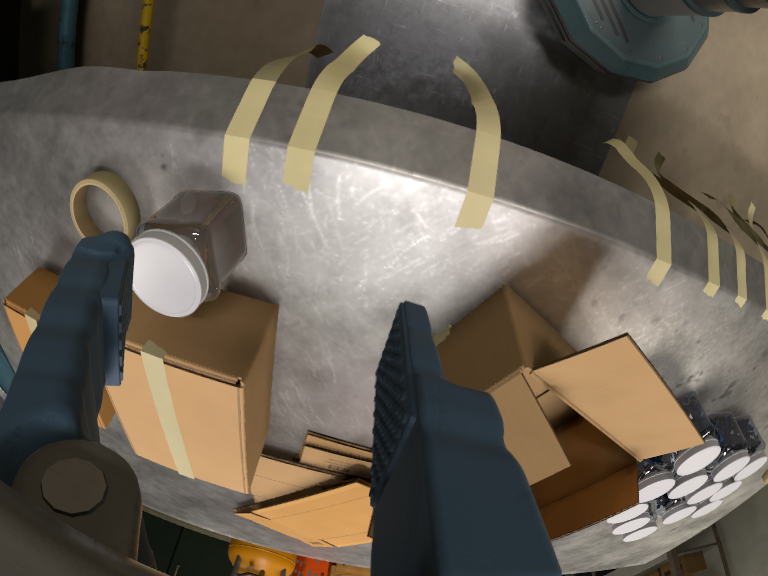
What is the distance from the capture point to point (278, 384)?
1.567ft

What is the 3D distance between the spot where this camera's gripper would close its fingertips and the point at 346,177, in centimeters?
20.9

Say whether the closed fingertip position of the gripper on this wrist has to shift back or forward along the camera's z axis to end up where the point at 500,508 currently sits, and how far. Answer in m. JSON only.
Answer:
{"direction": "back", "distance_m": 0.091}

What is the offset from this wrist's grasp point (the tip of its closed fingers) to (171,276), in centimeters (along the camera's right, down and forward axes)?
(-16.2, -2.7, 12.2)

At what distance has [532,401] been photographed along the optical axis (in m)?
0.264

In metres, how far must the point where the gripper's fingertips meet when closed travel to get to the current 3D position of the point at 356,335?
0.277

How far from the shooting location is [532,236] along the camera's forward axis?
33.3 centimetres

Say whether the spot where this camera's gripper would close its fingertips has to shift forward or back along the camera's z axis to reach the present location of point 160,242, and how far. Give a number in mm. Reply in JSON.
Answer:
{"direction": "forward", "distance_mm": 106}

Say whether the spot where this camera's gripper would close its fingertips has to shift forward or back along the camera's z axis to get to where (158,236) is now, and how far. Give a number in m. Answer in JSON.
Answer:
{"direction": "forward", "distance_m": 0.107}

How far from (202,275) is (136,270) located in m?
0.060

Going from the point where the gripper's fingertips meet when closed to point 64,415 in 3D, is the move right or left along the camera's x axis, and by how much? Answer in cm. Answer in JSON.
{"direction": "left", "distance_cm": 5.1}

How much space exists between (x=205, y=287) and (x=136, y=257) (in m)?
0.062

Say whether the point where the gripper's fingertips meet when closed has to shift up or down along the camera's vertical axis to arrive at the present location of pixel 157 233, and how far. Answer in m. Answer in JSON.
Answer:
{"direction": "up", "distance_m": 0.059}

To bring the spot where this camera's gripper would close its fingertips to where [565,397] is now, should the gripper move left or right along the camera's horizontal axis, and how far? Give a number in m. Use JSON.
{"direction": "right", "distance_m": 0.147}

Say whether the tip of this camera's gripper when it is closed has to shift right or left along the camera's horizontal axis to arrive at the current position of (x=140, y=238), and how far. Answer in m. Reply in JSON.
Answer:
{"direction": "left", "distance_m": 0.181}

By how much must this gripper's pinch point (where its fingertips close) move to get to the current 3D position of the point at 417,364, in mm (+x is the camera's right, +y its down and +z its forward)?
(8, 1, -48)

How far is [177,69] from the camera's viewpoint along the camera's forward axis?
1.012 metres

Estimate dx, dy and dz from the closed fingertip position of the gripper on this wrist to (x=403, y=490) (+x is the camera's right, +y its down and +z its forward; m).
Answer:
(0.003, 0.020, -0.076)

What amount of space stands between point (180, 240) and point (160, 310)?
0.230ft

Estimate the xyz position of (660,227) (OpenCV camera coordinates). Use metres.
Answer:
(0.293, -0.064, 0.339)
